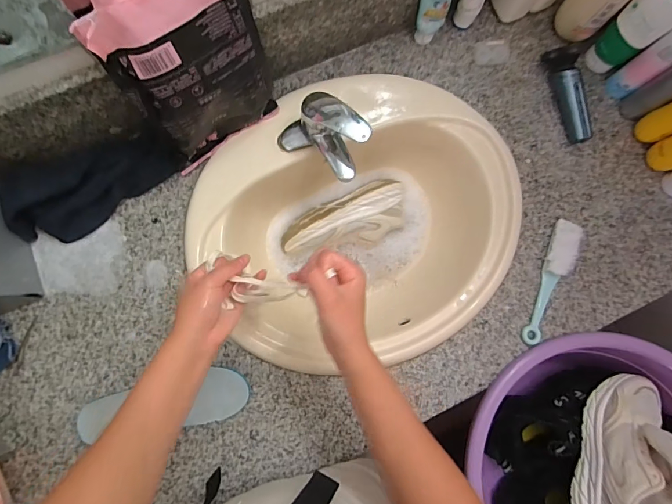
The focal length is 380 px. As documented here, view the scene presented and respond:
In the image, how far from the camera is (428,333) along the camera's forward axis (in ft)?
1.933

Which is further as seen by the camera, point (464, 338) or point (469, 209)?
point (469, 209)

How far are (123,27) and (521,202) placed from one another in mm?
587

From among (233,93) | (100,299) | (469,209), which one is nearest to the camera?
(233,93)

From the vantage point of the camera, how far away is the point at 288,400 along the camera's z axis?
566mm

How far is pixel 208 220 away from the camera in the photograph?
58.3cm

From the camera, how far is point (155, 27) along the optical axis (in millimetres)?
404

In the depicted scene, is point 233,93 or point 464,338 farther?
point 464,338

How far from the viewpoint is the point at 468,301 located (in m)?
0.591

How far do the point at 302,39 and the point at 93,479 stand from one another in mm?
581

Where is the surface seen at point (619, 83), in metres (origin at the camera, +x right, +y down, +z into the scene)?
(0.484, -0.288, 0.646)

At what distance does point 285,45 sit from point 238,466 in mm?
621

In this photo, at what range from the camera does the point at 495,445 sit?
2.074 feet

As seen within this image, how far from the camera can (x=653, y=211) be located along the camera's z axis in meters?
0.639

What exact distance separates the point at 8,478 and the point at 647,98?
3.659ft

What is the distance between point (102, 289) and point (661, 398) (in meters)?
0.911

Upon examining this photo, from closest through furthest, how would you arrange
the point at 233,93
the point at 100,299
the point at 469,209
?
the point at 233,93 < the point at 100,299 < the point at 469,209

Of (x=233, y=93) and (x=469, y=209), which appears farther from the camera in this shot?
(x=469, y=209)

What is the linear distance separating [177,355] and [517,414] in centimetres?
55.4

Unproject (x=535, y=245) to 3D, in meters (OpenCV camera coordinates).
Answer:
(0.328, -0.011, 0.620)

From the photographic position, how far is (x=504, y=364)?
59.0 centimetres

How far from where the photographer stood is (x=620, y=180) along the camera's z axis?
0.644 meters

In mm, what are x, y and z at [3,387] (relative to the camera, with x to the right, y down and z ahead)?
(-484, 196, 550)
